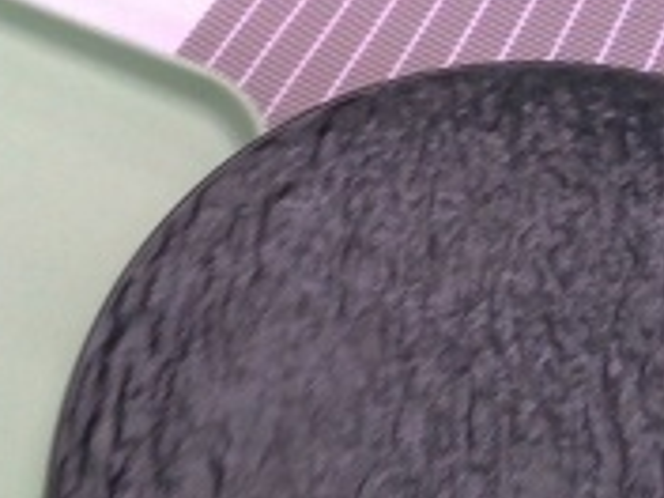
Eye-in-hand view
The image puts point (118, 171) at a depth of 23cm.
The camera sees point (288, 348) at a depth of 19cm.
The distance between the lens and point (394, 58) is 24cm.
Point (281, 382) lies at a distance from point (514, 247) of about 6cm.
